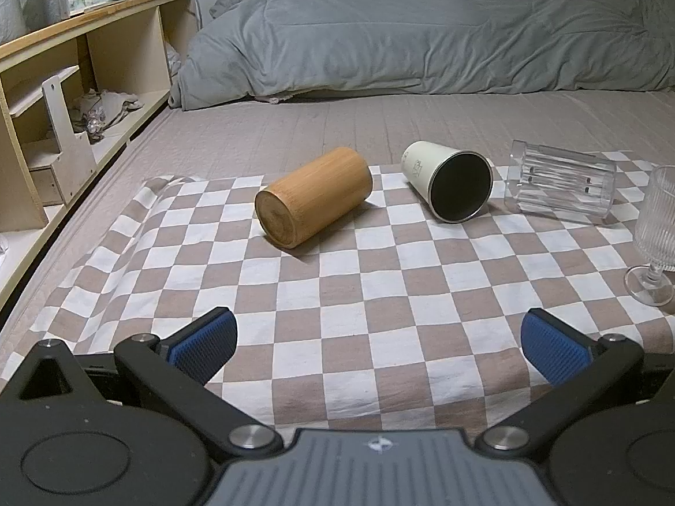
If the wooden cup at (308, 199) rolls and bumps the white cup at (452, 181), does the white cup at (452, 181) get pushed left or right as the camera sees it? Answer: right
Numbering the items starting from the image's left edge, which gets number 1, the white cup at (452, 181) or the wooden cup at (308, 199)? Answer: the wooden cup
